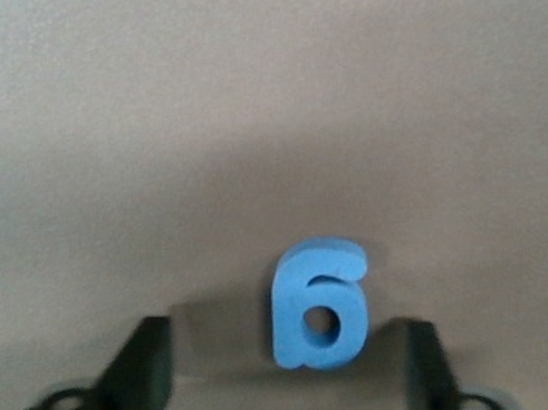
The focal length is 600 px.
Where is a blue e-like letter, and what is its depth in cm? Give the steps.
Location: (318, 271)
Edges: (320, 239), (320, 369)
Size in pixels = 369 - 239 = 130 px
Real size ≈ 3.3 cm
Depth = focal length × real size / size in pixels = 600 × 3.3 / 130 = 15.2 cm
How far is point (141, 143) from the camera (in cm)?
14.4
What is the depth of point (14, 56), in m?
0.14
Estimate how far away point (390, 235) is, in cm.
14.8
